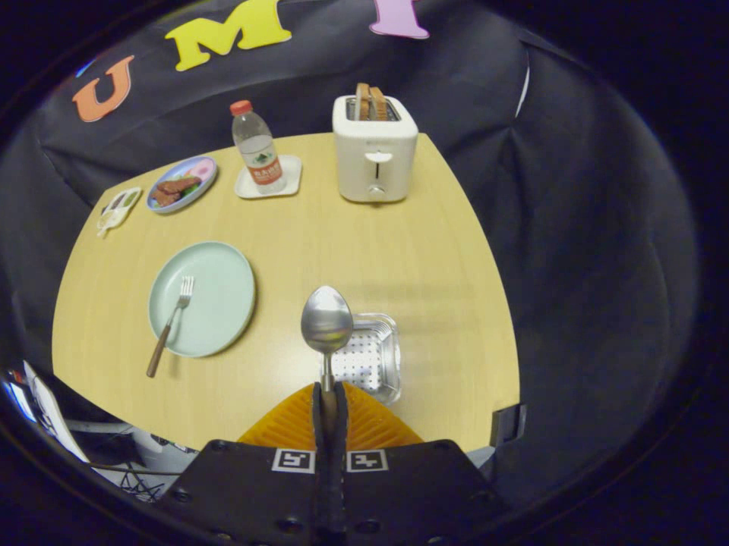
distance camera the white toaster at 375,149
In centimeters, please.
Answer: Somewhere near 30.6 centimeters.
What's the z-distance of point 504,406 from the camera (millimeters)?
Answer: Roughly 283 millimeters from the viewpoint.
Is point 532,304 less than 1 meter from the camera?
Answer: yes
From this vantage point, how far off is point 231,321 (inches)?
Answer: About 12.3 inches from the camera.
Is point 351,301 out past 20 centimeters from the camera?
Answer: yes
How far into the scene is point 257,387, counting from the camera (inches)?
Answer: Roughly 11.0 inches.
